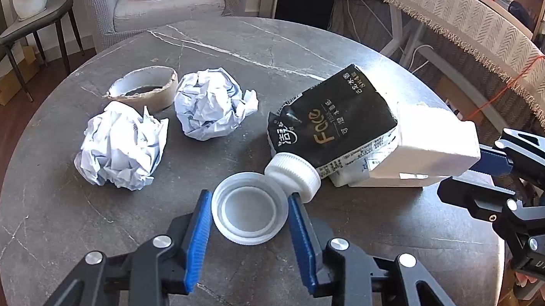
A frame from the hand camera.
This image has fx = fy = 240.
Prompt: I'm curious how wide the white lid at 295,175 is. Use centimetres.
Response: 1.9

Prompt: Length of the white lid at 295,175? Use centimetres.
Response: 2.9

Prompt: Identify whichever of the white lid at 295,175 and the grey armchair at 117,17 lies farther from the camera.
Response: grey armchair

